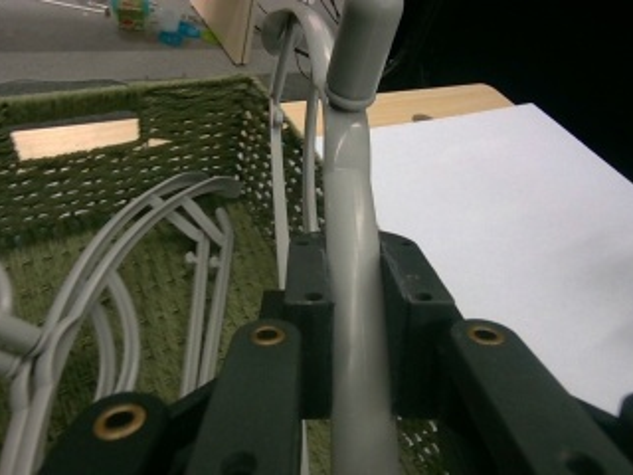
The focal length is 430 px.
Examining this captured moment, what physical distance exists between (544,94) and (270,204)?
1.158 meters

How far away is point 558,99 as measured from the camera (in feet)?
3.894

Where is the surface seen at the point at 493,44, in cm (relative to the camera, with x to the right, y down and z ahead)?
(54.3, -59.3, 131.1)

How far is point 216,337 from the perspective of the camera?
307mm

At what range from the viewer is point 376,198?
47.1 cm

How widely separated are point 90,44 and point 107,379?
5.807 ft

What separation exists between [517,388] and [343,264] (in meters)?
0.046

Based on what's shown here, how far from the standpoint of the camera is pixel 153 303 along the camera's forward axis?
1.041 feet

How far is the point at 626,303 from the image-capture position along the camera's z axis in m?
0.473

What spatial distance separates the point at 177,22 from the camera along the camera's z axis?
1.833m

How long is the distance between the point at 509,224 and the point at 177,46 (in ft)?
5.594

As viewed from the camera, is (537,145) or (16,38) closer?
(537,145)

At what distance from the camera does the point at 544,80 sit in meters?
1.209

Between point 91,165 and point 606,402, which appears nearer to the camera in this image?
point 91,165

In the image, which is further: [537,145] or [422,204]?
[537,145]

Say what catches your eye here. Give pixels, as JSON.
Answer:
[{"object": "grey hanger", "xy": [351, 246]}]

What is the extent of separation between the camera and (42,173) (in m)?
0.302

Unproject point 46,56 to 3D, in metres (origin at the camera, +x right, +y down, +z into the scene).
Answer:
(-0.971, -0.651, 1.515)
